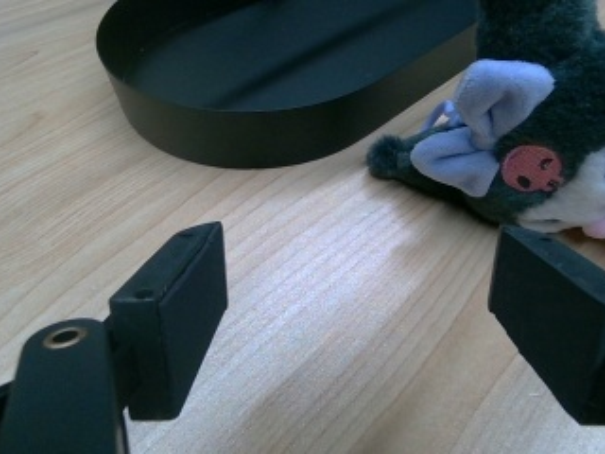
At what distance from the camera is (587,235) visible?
0.488 feet

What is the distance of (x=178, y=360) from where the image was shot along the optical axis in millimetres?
75

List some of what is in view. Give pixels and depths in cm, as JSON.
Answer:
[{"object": "dark plush toy", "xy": [583, 123], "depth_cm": 11.5}]

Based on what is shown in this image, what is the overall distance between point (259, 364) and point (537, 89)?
0.382ft

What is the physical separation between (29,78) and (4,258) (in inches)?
4.93

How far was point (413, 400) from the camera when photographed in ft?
0.404

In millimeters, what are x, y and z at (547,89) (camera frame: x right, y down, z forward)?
(70, -39, 114)

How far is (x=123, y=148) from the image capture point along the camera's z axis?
19.5 centimetres

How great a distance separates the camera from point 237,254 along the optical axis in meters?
0.157

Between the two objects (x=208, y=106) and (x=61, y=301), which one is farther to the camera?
(x=208, y=106)

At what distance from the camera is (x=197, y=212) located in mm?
170

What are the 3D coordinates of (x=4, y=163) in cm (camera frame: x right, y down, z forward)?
(-13.4, -2.9, 19.0)

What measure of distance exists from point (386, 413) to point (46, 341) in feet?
0.307

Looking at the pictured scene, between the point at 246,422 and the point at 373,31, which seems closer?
the point at 246,422

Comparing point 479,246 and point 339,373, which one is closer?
point 339,373

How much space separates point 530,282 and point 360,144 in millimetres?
125

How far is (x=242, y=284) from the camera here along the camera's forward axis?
14.9 centimetres

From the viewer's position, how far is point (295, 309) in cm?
14.3
